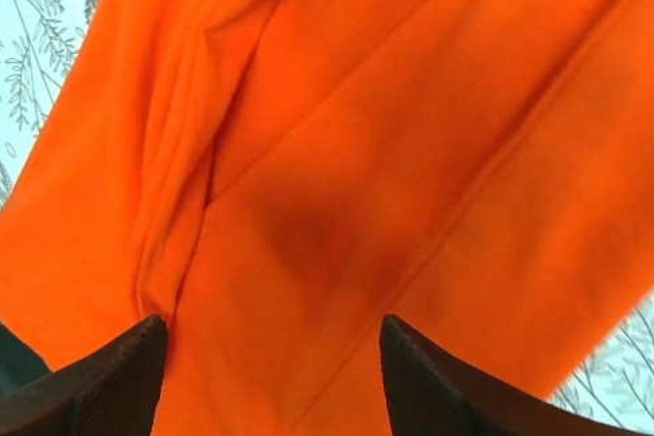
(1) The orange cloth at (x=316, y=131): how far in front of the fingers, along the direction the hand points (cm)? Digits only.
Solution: 6.3
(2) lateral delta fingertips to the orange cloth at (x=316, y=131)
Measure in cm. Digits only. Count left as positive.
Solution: -1.4
